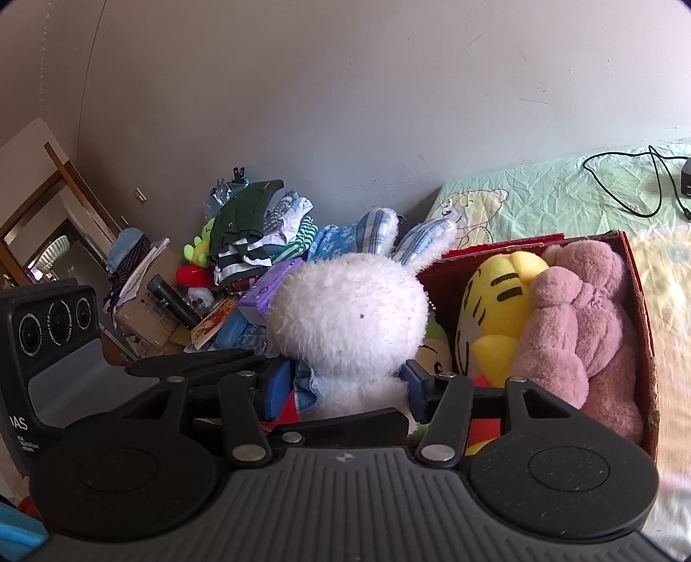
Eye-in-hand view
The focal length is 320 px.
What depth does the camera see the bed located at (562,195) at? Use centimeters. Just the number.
43.1
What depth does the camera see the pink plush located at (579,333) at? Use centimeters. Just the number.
13.9
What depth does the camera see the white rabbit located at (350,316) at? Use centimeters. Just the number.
11.5
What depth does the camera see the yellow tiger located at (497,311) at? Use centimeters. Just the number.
18.3
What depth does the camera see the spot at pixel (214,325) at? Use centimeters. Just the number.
76.0
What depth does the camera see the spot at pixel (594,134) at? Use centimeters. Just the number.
42.6
